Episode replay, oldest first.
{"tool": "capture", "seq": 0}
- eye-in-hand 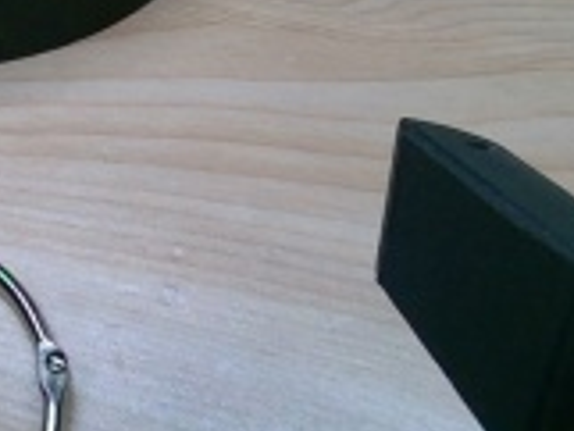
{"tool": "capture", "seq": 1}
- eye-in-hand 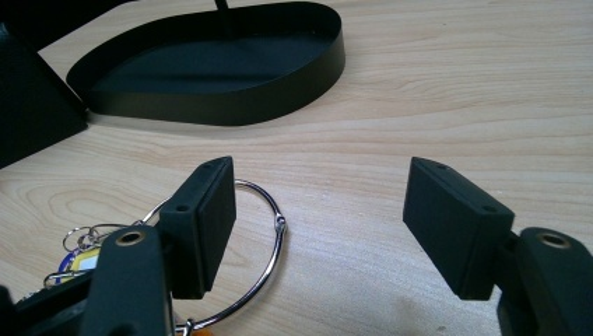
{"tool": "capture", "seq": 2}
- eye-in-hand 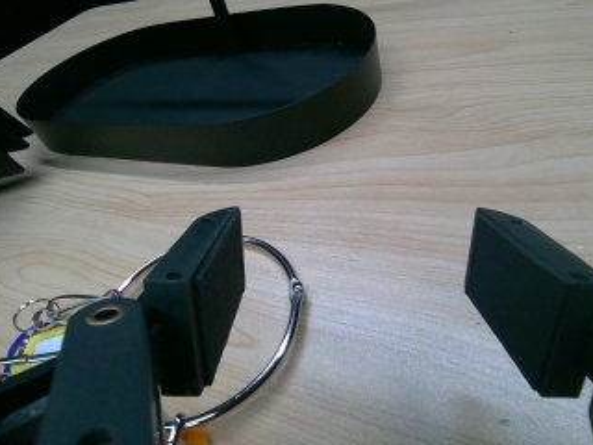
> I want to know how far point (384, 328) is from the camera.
139 mm
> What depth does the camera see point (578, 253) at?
137 mm
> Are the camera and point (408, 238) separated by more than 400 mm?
no
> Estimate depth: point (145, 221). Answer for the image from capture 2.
222 mm
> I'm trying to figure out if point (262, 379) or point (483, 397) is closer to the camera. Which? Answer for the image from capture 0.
point (483, 397)
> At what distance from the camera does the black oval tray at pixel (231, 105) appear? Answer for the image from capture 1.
214 mm
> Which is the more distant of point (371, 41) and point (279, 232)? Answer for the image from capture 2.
point (371, 41)
